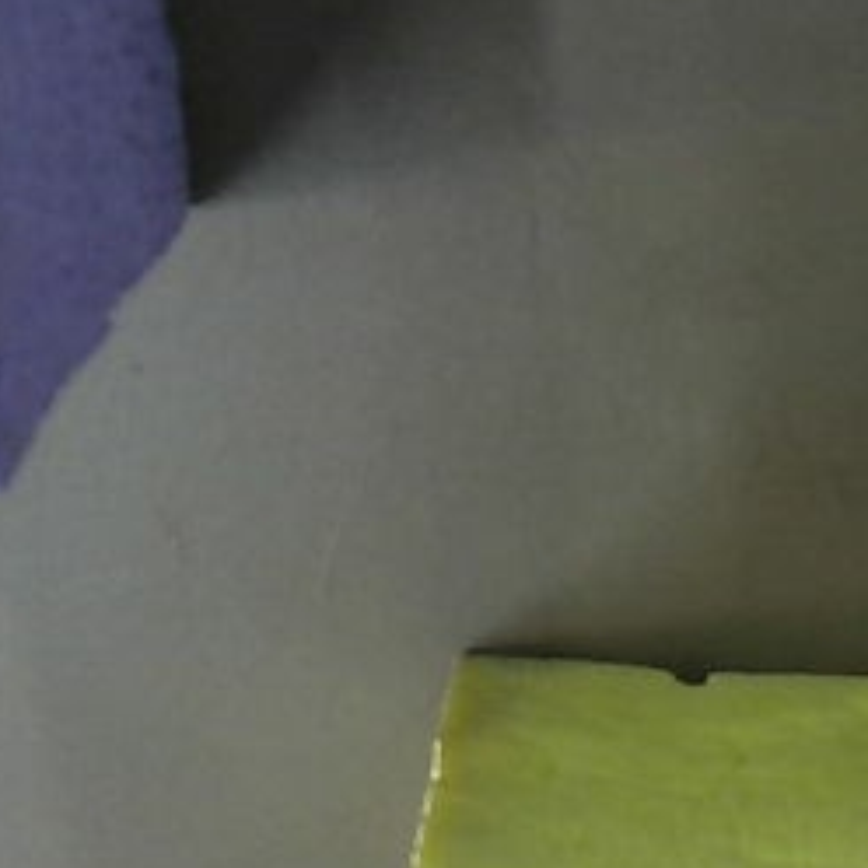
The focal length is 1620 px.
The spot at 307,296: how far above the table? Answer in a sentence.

Its height is 0 mm.

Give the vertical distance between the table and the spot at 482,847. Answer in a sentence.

Its height is 32 mm.

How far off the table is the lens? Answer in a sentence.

It's 148 mm up.

